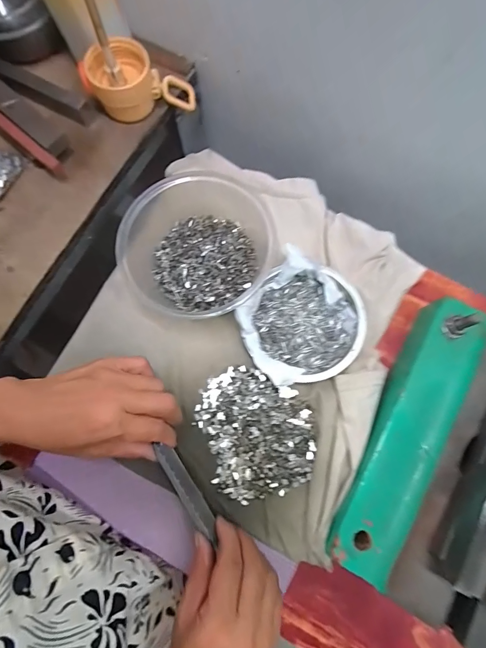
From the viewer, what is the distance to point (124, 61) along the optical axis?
0.372 metres

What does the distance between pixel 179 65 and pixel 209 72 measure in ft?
0.130

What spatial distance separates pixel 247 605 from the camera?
248 millimetres

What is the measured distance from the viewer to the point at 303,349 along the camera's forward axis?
36.0 centimetres

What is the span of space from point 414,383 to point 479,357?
0.196 ft

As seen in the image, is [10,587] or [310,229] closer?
[10,587]

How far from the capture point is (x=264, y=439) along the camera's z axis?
331 mm

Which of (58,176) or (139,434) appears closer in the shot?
(139,434)

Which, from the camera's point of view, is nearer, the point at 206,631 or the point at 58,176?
the point at 206,631

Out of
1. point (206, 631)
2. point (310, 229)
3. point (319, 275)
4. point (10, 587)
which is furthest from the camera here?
point (310, 229)

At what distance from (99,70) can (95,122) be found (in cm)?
5.1

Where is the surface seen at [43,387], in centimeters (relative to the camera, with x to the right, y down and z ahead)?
(-15.6, 5.0, 27.3)

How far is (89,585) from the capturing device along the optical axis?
9.38 inches

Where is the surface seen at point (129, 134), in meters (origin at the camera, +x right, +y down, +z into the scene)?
(-0.127, -0.212, 0.391)

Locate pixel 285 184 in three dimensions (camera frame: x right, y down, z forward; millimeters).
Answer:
(49, -160, 399)

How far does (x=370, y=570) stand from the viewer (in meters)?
0.272

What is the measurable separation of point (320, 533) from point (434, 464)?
4.46 inches

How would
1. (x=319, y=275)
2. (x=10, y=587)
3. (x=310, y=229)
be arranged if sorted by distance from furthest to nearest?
(x=310, y=229)
(x=319, y=275)
(x=10, y=587)

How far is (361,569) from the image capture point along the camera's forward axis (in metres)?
0.274

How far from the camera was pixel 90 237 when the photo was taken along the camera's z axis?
428 mm

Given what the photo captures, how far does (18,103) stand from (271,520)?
486mm

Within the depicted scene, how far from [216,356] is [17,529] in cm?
20.6

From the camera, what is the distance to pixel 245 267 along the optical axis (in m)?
0.357
